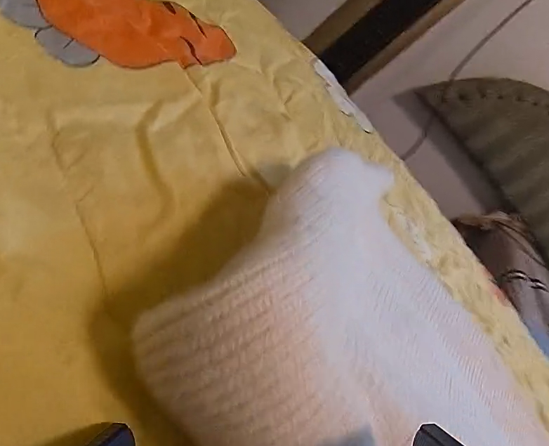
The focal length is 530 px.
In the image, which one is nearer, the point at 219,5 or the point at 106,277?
the point at 106,277

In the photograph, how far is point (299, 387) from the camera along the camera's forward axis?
0.457 feet

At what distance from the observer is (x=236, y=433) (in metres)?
0.13

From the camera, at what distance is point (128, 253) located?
0.18 metres

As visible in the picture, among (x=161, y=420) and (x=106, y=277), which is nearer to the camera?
(x=161, y=420)

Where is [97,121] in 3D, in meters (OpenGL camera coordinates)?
(-0.074, 0.045, -0.212)

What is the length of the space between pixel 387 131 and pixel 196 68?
105.3 centimetres

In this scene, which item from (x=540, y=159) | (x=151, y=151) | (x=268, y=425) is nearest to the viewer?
(x=268, y=425)

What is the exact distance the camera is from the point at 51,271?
14.9cm

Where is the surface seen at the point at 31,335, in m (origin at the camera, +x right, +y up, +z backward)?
(-0.066, -0.029, -0.130)

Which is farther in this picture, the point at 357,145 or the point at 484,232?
the point at 484,232

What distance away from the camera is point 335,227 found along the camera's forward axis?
0.21 m

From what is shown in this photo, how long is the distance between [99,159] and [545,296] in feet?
3.28

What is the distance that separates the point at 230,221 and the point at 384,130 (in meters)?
1.14

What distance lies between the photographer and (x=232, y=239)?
0.23 metres

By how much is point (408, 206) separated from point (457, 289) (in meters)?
0.09

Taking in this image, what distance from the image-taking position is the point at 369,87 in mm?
1282

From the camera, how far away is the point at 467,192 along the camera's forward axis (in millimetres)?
1313

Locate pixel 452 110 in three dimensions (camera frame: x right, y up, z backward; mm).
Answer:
(433, 287, -1231)

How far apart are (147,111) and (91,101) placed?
0.115 feet

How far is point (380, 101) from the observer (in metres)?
1.29

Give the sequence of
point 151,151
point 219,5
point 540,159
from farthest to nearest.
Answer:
point 540,159 → point 219,5 → point 151,151

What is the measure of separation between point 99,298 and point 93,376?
27 mm
